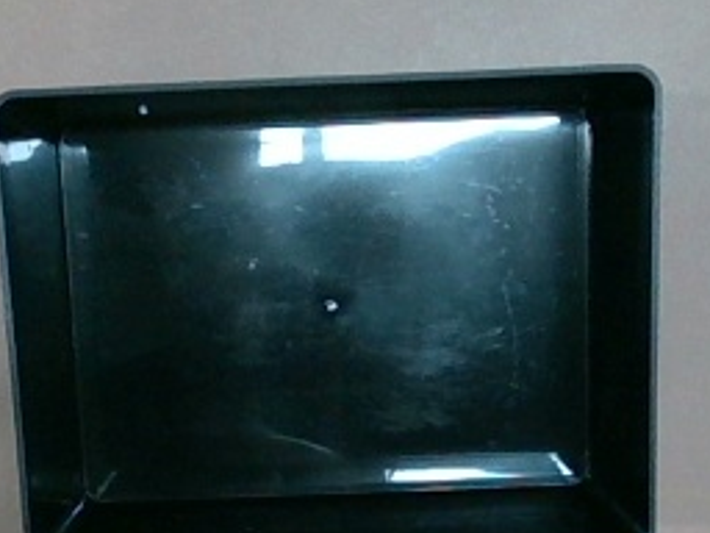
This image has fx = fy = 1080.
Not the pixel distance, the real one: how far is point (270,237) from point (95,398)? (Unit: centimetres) 14.0cm
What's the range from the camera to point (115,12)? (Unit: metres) 0.617m
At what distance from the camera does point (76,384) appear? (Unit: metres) 0.616m
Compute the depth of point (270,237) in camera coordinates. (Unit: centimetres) 62.2cm
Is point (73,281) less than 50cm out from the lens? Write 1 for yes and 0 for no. 0
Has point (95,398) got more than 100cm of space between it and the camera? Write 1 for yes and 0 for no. 0
